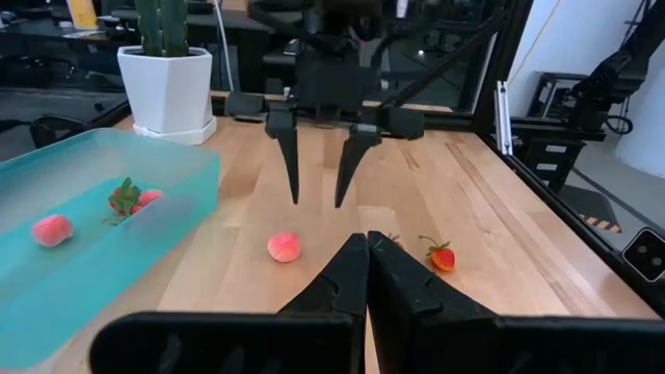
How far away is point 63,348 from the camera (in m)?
0.252

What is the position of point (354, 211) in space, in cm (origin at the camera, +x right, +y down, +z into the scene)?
(2.5, 2.7, 44.0)

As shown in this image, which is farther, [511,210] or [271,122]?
[511,210]

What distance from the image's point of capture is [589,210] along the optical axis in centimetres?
222.0

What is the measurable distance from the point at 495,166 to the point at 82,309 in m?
0.603

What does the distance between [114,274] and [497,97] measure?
698 millimetres

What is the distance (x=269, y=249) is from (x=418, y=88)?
1.648ft

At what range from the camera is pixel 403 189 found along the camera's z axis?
1.637 feet

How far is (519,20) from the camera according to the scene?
61.8cm

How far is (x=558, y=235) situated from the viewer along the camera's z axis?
16.94 inches

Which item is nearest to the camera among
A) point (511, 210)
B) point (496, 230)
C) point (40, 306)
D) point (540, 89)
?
point (40, 306)

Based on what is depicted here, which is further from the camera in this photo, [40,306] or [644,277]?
[644,277]

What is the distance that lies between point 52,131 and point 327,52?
520 millimetres

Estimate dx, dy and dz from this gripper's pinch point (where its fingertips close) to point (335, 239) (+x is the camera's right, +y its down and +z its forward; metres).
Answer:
(-0.011, 0.037, 0.279)

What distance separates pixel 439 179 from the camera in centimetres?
53.8

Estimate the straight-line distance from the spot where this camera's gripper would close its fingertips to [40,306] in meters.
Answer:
0.252

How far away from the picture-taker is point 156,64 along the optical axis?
48.4 cm

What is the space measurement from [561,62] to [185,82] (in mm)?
3602

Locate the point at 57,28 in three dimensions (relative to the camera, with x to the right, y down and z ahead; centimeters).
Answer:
(-148.6, -86.6, 178.1)

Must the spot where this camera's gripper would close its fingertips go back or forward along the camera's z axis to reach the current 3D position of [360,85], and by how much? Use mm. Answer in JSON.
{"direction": "forward", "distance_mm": 162}

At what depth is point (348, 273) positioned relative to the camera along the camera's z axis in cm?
7.4

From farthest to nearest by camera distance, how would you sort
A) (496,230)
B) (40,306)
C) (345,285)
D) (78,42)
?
(78,42), (496,230), (40,306), (345,285)

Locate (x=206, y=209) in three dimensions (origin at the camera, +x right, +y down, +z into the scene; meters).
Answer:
(-0.154, 0.023, 0.401)

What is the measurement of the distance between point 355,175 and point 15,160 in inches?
16.12

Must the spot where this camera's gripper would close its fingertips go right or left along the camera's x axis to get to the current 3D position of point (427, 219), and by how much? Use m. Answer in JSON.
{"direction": "right", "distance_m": 0.109}

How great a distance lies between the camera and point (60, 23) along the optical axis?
6.005 ft

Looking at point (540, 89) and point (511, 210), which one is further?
point (540, 89)
